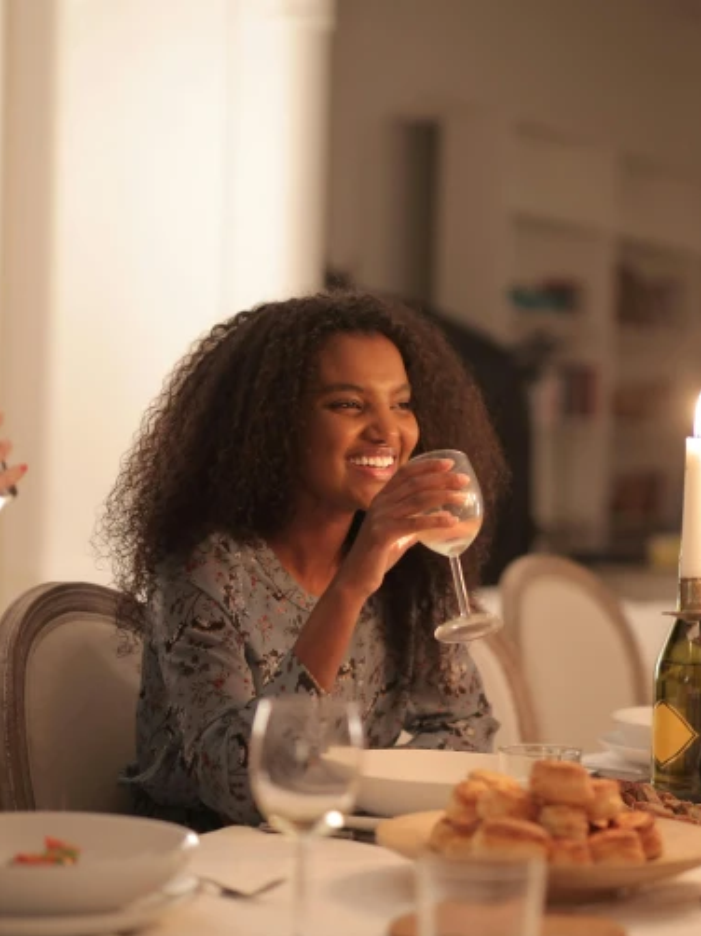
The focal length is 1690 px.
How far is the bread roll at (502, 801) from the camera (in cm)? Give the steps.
Endpoints: (476, 807), (535, 807)
Physical span: about 4.5 cm
Span in pixels = 535 - 476 = 59 px
Depth = focal length * physical span / span in pixels = 1690 * 4.5 / 59 = 128.9 cm
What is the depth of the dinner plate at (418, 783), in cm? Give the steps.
Endpoints: (361, 770), (498, 770)
Physical span: about 13.1 cm
Span in pixels = 498 - 361 = 137 px
Depth = focal length * physical span / span in pixels = 1690 * 13.1 / 137 = 161.6 cm
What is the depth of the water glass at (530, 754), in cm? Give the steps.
Endpoints: (499, 762), (580, 762)
Physical span: about 7.3 cm
Span in pixels = 580 - 499 = 81 px
Depth = focal length * physical span / span in pixels = 1690 * 7.3 / 81 = 152.3 cm
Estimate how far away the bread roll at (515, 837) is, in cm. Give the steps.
Endpoints: (475, 832), (551, 842)
Physical span: about 5.7 cm
Span in pixels = sqrt((551 - 475)^2 + (842 - 832)^2) = 77 px
Depth = focal length * physical span / span in pixels = 1690 * 5.7 / 77 = 125.1 cm
